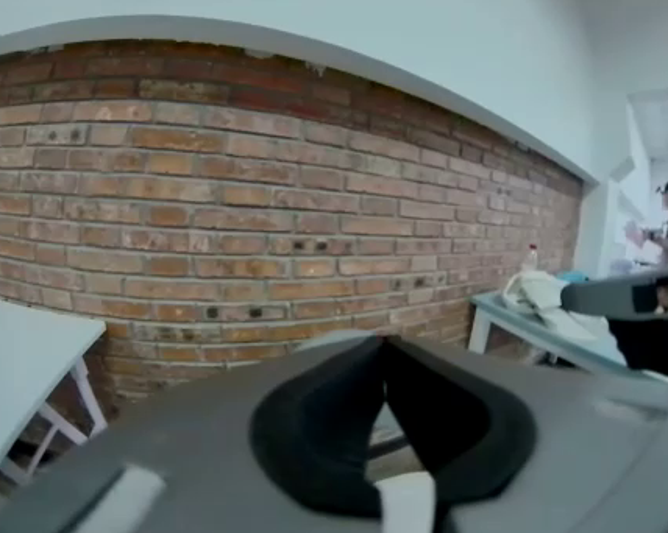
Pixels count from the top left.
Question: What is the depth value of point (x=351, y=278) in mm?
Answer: 682 mm.

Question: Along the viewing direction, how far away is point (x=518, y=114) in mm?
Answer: 551 mm.

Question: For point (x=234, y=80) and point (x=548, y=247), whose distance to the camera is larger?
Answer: Point (x=548, y=247).

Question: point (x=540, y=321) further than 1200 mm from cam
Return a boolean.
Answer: False

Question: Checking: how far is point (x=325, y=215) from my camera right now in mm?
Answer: 611 mm.

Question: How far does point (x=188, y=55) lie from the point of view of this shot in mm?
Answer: 397 mm.

